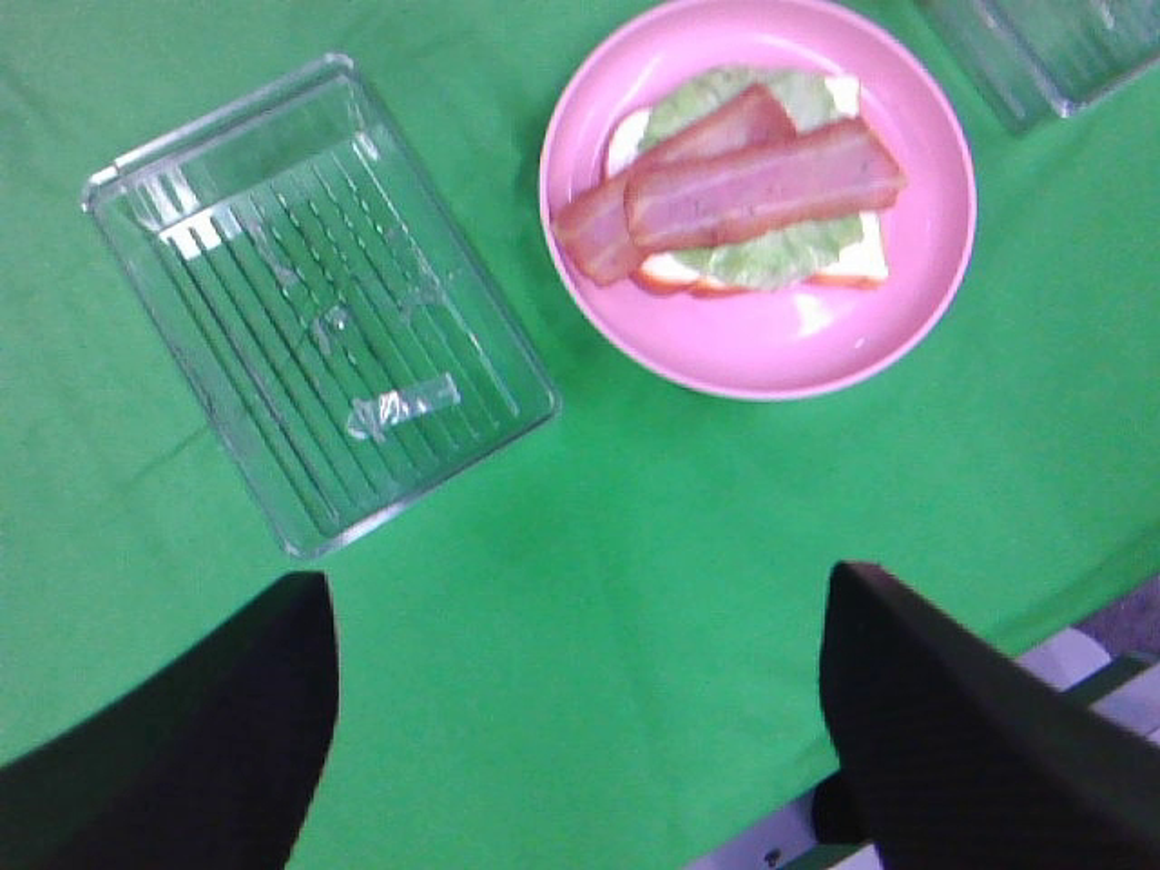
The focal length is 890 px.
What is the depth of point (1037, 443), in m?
0.453
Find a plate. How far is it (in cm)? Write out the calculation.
Pixel: (803, 339)
Edge pixels: (541, 200), (974, 200)
Span in pixels = 974 - 541 = 433 px
Actual span ≈ 20.9 cm
Distance = focal length · actual span / span in pixels = 890 · 20.9 / 433 = 43.0 cm
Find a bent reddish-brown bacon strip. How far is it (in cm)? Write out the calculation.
Pixel: (836, 171)
Edge pixels: (628, 217), (891, 157)
Span in pixels = √((891 - 628)² + (217 - 157)²) = 270 px
Actual span ≈ 13.3 cm
Distance = focal length · actual span / span in pixels = 890 · 13.3 / 270 = 43.8 cm
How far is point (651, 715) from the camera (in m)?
0.421
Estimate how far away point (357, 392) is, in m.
0.432
